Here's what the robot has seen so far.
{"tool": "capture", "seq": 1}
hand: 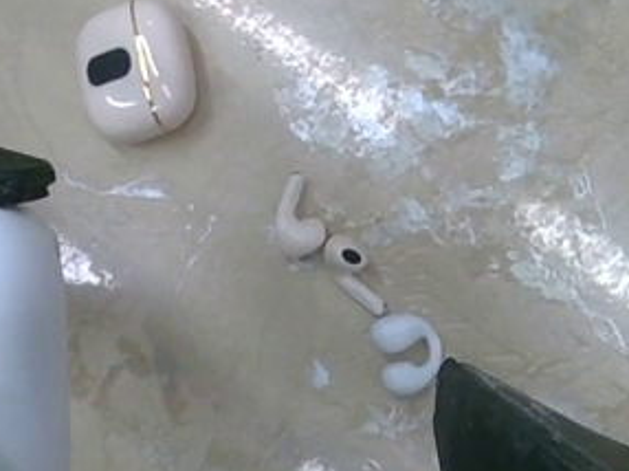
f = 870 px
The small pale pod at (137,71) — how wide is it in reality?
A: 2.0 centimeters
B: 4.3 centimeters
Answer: B
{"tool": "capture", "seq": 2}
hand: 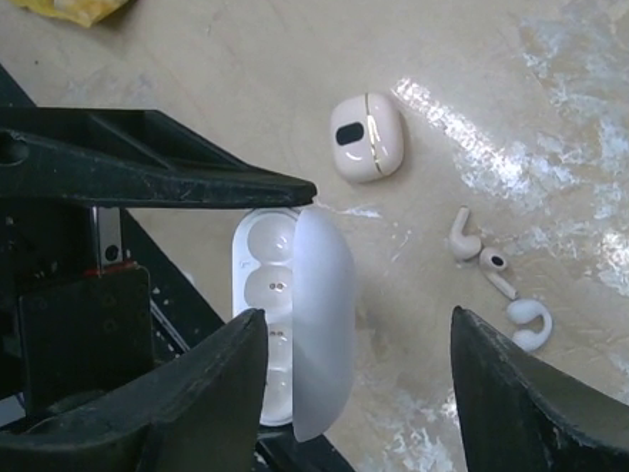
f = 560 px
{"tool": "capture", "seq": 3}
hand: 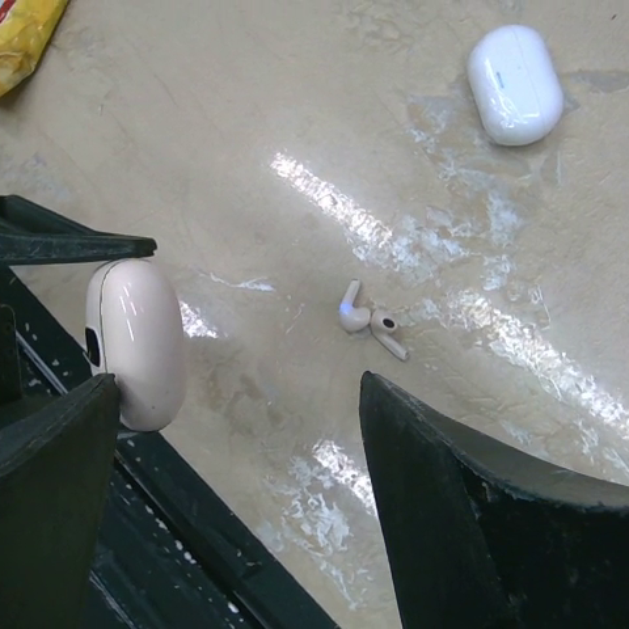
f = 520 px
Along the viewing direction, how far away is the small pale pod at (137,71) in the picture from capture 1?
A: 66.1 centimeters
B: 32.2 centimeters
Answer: B
